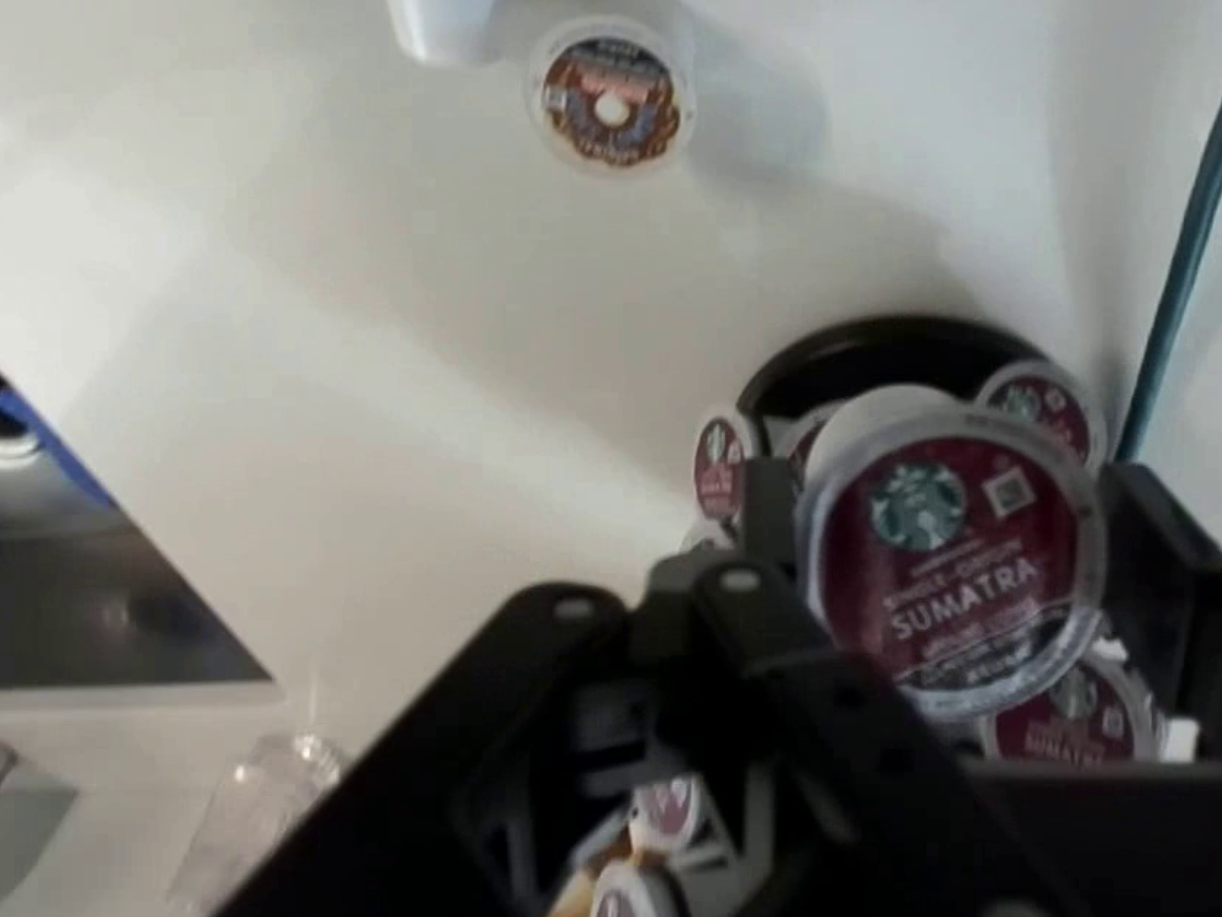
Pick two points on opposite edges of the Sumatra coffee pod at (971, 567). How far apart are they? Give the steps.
True span ≈ 5.0 cm
Opposite edges: (859, 438), (1063, 673)
Span in the image = √((1063 - 859)² + (673 - 438)²) = 311 px
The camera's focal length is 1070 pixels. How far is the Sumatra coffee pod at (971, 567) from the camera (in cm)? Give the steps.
Distance from the camera = focal length × true span / span in the image = 1070 × 5.0 / 311 = 17.2 cm
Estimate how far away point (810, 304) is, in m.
0.415
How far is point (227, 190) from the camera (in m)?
0.404
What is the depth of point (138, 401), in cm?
49.2
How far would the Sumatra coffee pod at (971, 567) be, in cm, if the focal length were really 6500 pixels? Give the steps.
Distance from the camera = focal length × true span / span in the image = 6500 × 5.0 / 311 = 104.5 cm
